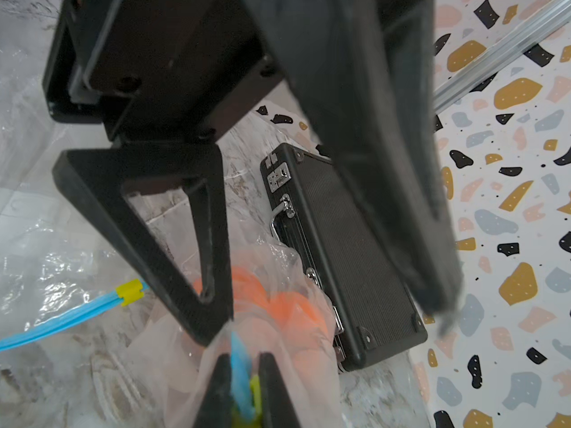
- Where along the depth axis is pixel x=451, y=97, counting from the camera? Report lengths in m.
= 0.677
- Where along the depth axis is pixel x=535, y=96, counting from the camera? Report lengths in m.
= 0.579
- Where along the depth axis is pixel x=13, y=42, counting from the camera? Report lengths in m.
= 0.272
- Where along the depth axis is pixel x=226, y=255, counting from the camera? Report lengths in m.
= 0.131
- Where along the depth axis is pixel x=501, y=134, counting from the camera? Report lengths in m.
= 0.600
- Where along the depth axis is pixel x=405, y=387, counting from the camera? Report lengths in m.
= 0.503
